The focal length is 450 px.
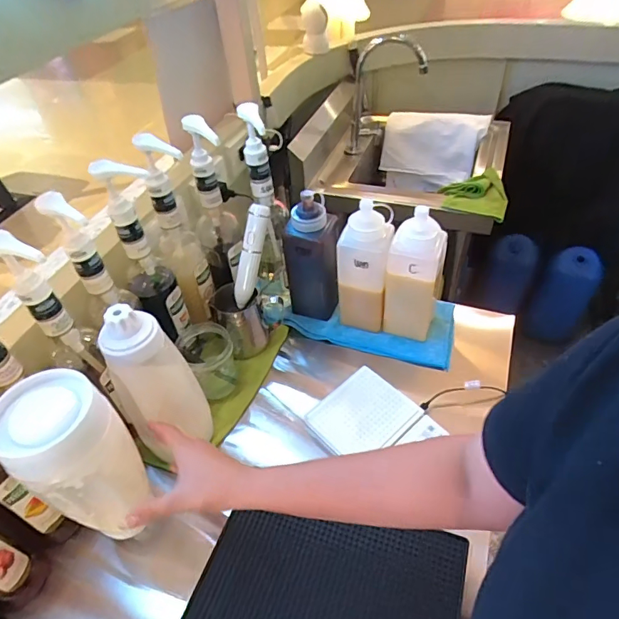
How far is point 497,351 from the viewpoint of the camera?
1936mm

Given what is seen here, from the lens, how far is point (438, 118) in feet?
4.321

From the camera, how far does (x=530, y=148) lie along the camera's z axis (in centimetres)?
138.9

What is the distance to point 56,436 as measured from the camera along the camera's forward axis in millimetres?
409

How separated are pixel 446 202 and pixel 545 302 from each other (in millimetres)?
689

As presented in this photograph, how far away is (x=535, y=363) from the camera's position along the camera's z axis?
1594 mm

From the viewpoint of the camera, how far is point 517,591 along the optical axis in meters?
0.225

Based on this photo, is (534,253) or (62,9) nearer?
(62,9)

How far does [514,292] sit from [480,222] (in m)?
0.609

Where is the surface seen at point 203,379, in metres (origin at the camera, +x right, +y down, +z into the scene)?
(-0.167, 0.111, 0.709)

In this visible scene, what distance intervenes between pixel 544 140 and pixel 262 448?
4.012 ft

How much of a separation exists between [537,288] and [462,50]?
2.626ft

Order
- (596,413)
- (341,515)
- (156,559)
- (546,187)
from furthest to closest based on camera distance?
1. (546,187)
2. (156,559)
3. (341,515)
4. (596,413)

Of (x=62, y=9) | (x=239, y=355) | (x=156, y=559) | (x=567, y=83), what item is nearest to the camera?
(x=62, y=9)

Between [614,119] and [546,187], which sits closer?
[614,119]

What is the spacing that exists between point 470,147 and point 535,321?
2.112 feet

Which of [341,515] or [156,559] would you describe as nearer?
[341,515]

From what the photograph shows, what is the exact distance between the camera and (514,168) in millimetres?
1421

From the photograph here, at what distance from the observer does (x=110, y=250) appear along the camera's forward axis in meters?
0.619

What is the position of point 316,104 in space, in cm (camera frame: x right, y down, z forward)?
(2.2, -62.5, 137.2)

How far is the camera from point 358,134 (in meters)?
1.320

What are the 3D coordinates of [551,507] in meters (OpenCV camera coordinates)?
(0.117, 0.096, 0.218)

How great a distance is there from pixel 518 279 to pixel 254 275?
113.9 centimetres
